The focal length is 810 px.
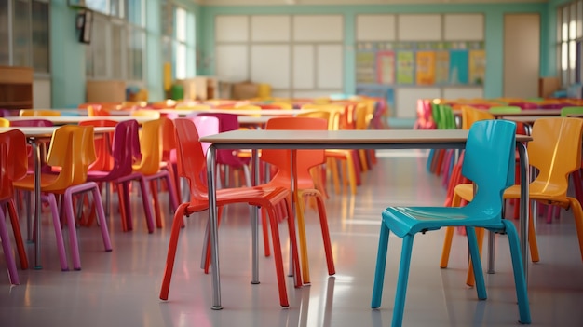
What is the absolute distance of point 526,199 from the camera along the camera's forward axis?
10.8ft

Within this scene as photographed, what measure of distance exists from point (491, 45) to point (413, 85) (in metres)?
2.22

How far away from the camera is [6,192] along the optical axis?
153 inches

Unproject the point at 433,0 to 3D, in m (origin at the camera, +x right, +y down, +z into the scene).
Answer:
(3.54, -4.06, 20.17)

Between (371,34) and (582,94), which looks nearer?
(582,94)

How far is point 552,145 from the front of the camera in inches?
165

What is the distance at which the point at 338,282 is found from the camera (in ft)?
12.7

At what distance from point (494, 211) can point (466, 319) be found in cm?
47

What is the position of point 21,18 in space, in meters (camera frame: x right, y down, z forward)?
(-3.63, -1.95, 10.89)

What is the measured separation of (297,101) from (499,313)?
1061 cm

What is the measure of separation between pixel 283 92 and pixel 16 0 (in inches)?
446

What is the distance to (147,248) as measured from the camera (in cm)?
476

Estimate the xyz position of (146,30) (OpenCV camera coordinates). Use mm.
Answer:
(-2962, -2724, 16562)

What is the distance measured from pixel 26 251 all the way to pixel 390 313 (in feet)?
7.74

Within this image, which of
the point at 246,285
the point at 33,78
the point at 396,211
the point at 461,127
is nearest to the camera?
the point at 396,211

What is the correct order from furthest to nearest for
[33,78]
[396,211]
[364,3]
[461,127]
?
[364,3] → [33,78] → [461,127] → [396,211]

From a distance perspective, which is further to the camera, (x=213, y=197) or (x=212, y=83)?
(x=212, y=83)

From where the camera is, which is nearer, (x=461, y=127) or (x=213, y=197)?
(x=213, y=197)

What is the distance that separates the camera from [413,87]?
68.4 feet

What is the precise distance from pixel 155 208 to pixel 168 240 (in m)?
0.65

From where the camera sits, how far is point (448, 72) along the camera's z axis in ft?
68.0

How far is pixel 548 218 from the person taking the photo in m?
5.67

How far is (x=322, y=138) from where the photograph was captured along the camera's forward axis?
333cm
